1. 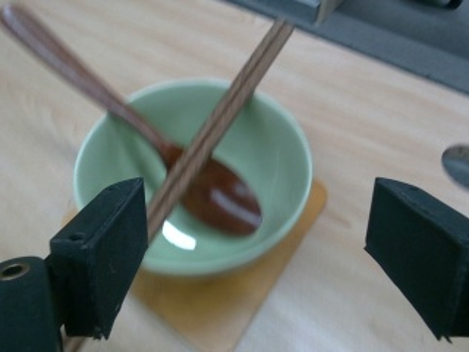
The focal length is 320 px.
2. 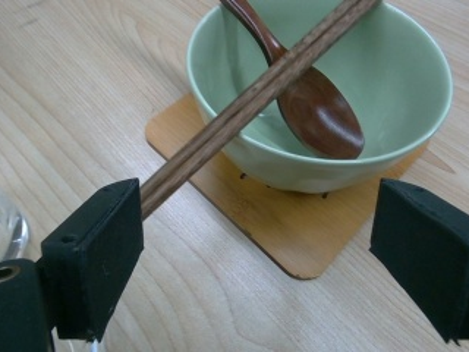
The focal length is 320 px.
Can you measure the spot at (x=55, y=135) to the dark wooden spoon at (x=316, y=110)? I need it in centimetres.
16.6

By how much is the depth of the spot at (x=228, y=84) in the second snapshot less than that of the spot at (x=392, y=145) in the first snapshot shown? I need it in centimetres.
7.0

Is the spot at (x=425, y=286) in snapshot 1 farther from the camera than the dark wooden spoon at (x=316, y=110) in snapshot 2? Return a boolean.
False

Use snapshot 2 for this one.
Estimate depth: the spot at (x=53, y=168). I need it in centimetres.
19.4

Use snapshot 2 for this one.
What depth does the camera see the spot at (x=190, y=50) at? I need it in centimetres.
14.8

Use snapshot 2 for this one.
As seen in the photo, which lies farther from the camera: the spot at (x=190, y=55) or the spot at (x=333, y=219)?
spot at (x=333, y=219)

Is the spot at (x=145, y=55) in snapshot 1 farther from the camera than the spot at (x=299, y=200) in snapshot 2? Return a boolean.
True

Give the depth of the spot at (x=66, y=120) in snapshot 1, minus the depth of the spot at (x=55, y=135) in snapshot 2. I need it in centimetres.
6.3

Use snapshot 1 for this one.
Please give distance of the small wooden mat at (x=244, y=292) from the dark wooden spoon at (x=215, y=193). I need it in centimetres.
6.2

